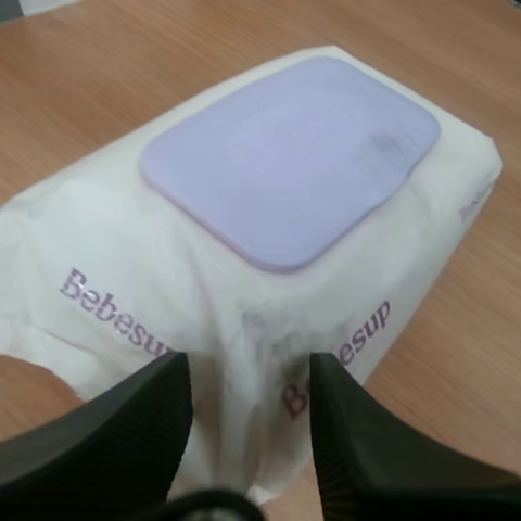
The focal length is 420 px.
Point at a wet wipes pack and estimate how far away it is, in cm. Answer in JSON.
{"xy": [104, 262], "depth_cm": 12.1}
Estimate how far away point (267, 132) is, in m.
0.143
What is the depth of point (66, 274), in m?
0.122
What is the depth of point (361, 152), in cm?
14.7
